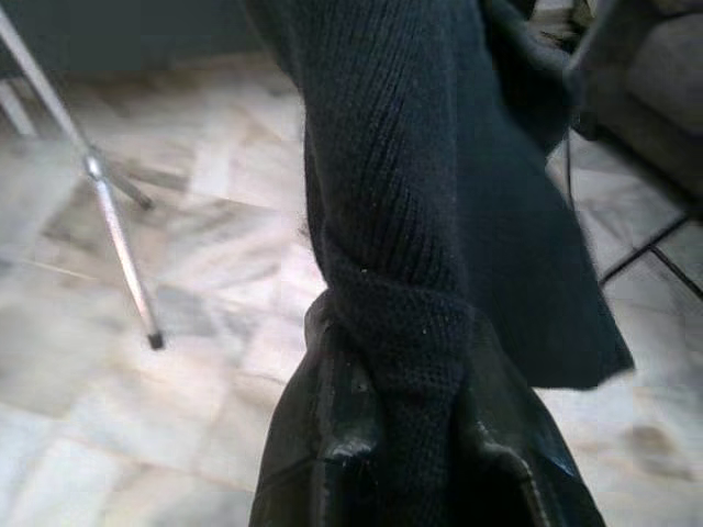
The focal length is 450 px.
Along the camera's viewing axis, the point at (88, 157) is 0.809 metres out.
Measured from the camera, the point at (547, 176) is 0.115 metres away.
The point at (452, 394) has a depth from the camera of 0.061 metres.
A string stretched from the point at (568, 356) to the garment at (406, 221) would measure 0.086 metres.
